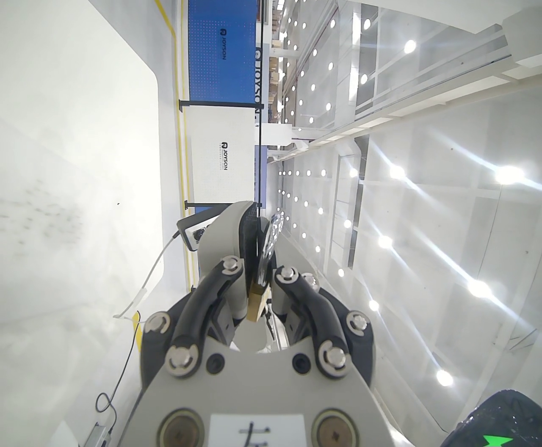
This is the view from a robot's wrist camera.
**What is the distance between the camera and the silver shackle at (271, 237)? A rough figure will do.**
Estimated at 11 centimeters.

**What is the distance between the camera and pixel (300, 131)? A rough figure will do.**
Estimated at 588 centimeters.

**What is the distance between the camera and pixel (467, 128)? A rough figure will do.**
Estimated at 310 centimeters.

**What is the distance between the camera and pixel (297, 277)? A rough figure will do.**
Estimated at 9 centimeters.

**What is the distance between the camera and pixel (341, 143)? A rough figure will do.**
Estimated at 553 centimeters.

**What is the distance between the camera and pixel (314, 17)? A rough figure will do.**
Estimated at 517 centimeters.

